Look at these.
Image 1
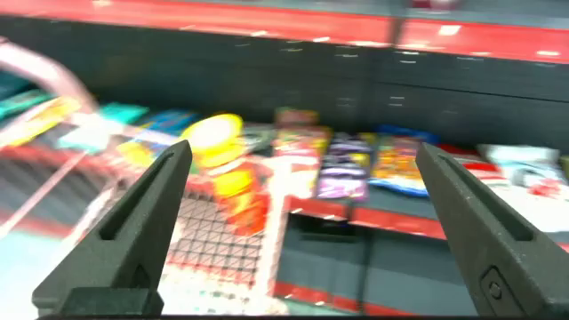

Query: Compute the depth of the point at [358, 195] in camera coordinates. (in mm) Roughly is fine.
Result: 677
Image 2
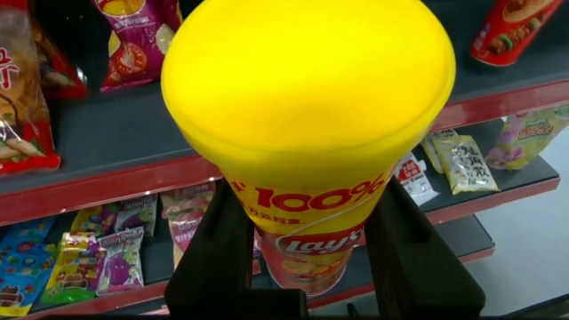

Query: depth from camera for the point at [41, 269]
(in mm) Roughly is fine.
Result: 671
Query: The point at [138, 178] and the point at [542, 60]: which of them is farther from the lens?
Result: point at [542, 60]
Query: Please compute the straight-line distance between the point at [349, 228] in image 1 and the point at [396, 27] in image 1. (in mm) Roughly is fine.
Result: 795
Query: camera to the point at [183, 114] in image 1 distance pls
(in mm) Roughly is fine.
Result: 930
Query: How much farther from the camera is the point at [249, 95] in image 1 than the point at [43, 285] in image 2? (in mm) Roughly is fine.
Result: 241
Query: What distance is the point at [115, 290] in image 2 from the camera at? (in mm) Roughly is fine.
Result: 647
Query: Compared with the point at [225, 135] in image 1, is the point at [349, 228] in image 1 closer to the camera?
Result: no
